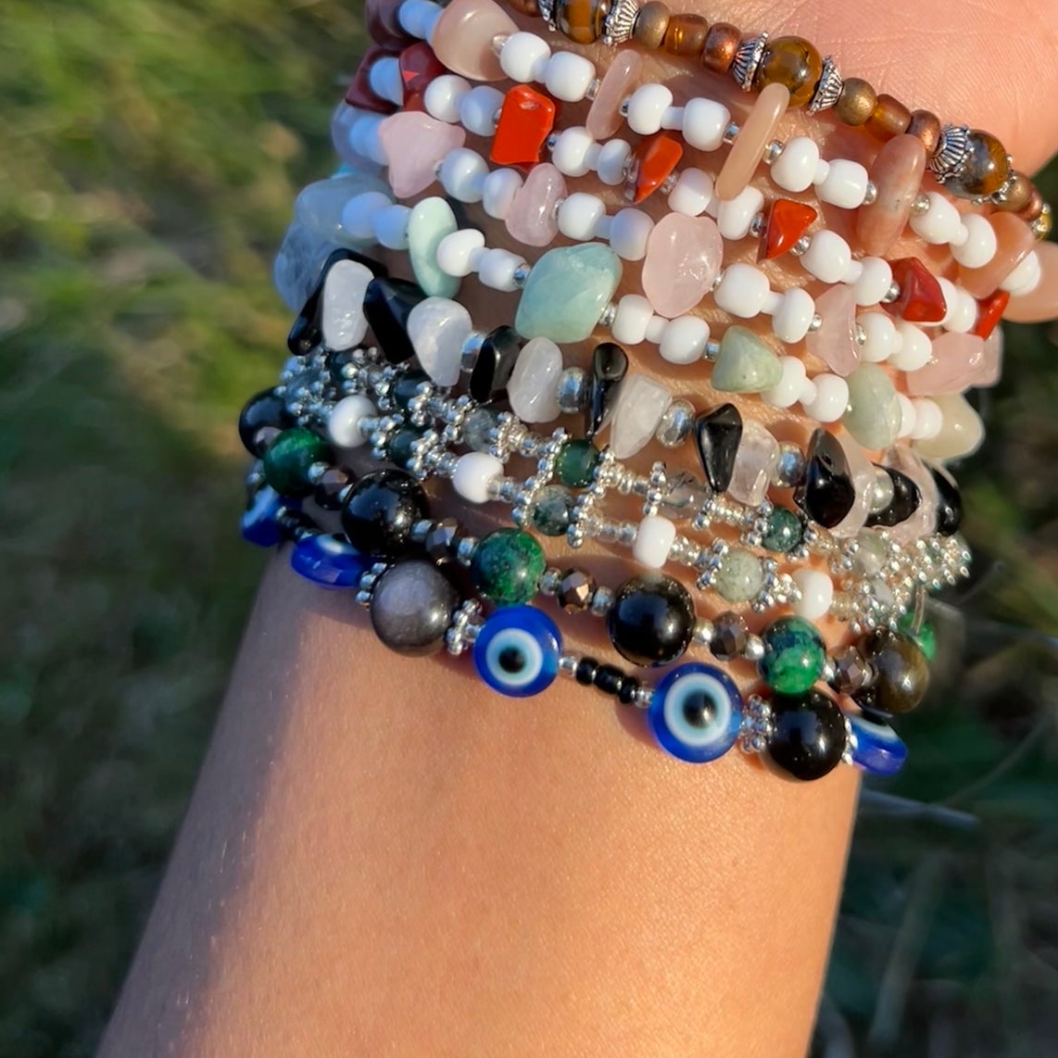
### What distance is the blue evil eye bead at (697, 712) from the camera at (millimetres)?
174

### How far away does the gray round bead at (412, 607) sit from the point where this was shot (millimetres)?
175

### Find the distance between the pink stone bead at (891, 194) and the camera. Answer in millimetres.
181

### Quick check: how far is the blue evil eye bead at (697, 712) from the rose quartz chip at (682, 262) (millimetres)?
40

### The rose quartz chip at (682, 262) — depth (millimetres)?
178

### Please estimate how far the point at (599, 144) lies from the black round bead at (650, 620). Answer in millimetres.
44

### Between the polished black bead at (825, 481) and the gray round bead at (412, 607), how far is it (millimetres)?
38

